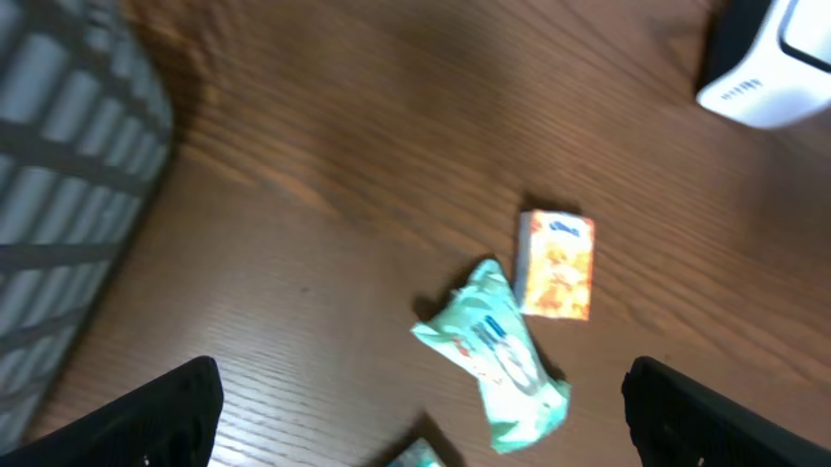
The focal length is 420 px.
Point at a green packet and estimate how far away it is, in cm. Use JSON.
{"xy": [477, 335], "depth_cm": 27.5}
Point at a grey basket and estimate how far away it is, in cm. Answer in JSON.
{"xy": [85, 105], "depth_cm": 14.2}
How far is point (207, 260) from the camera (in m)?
0.274
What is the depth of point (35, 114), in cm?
12.1
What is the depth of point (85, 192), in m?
0.165
